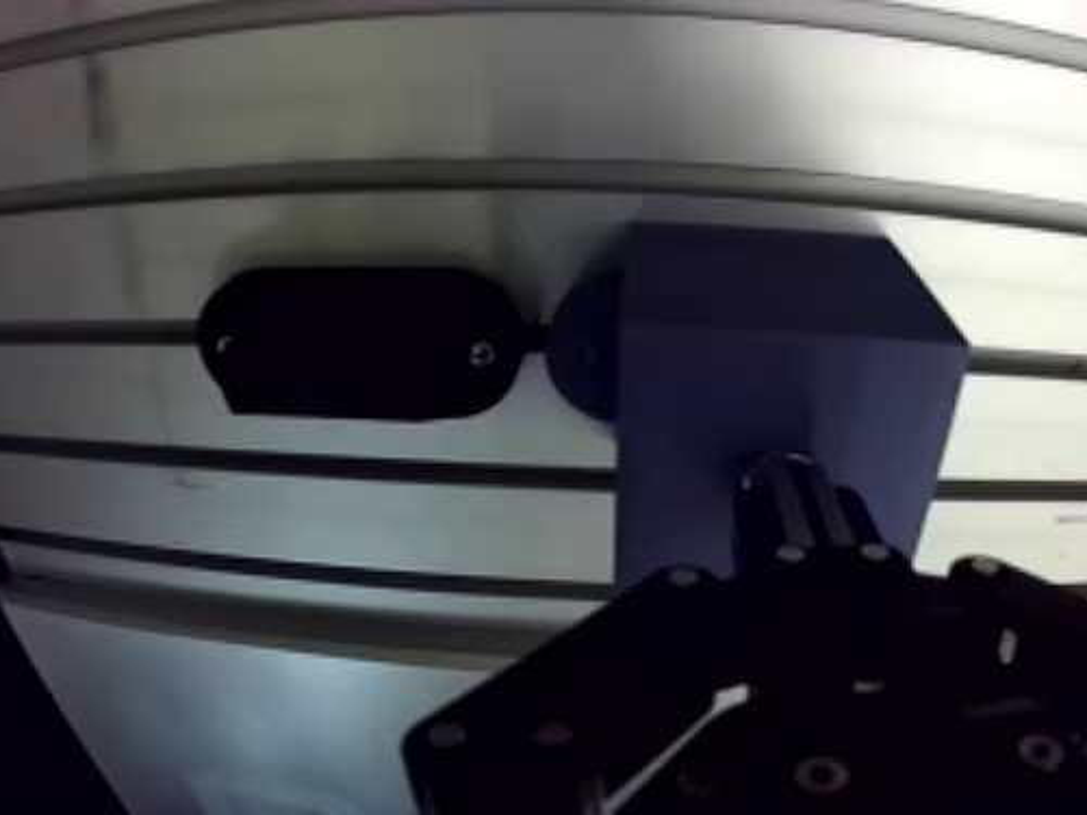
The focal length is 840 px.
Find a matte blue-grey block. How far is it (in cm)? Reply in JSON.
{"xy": [795, 352], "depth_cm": 17.0}
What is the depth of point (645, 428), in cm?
17.8
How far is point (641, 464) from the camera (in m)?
0.183
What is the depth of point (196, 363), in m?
0.248
